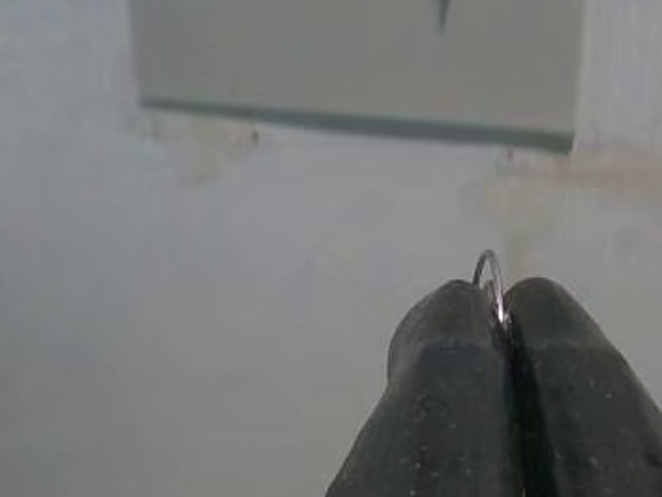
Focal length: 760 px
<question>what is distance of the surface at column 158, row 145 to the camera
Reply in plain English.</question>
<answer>Along the camera's viewing axis, the surface at column 158, row 145 is 54.4 centimeters out.</answer>
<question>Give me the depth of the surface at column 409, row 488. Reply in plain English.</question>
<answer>The surface at column 409, row 488 sits 6.0 centimeters from the camera.</answer>
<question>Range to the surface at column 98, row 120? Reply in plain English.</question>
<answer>The z-distance from the camera to the surface at column 98, row 120 is 56.6 centimeters.</answer>
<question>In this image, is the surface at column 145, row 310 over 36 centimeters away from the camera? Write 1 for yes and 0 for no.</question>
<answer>1</answer>
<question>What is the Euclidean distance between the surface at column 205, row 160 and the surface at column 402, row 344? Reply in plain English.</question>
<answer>The surface at column 402, row 344 lies at a distance from the surface at column 205, row 160 of about 45.6 centimeters.</answer>
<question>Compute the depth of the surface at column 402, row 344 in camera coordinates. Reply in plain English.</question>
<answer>Measured from the camera, the surface at column 402, row 344 is 8.6 centimeters away.</answer>
